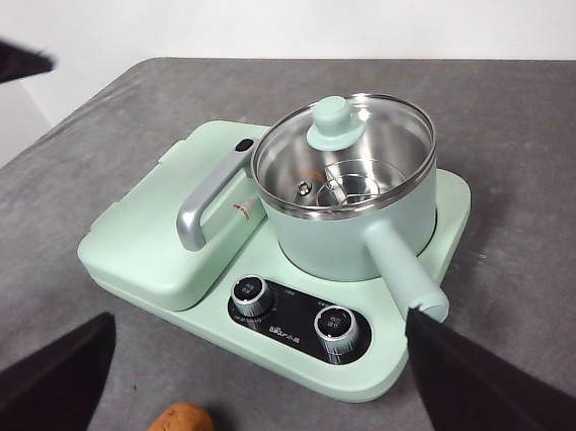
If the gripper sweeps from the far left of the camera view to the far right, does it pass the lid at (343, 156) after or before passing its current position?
after

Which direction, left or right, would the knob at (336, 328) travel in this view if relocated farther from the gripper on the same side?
right

